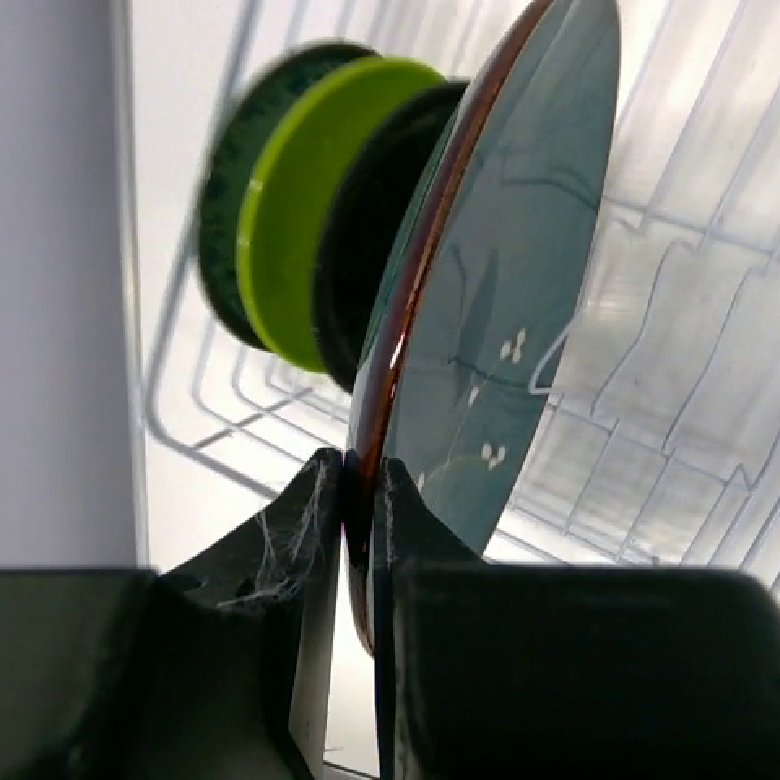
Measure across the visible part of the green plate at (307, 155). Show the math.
True size ≈ 12.5 cm
Edge pixels: (260, 336), (376, 57)
Apparent size = √((376 - 260)² + (336 - 57)²) = 302 px
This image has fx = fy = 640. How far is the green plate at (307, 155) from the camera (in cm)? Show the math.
Depth = focal length × true size / apparent size = 640 × 12.5 / 302 = 26.5 cm
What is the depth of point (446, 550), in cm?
8.8
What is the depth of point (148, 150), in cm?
43.4
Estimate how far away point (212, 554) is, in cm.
8.7
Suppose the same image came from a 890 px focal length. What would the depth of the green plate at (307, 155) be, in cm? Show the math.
Depth = focal length × true size / apparent size = 890 × 12.5 / 302 = 36.8 cm
